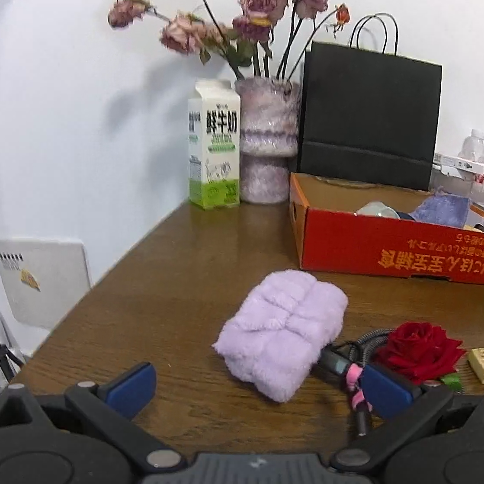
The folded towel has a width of 0.056 m.
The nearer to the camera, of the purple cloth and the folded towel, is the folded towel.
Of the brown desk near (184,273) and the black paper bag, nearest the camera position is the brown desk.
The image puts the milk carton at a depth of 0.516 m.
